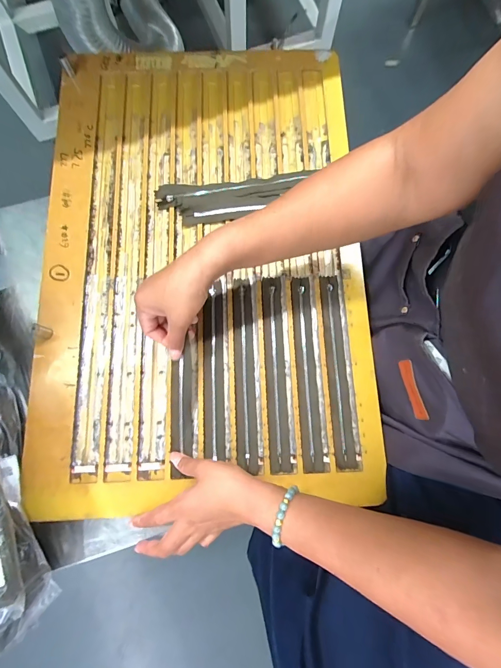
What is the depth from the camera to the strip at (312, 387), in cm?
43.1
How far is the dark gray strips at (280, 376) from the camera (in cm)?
42.9
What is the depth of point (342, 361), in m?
0.425
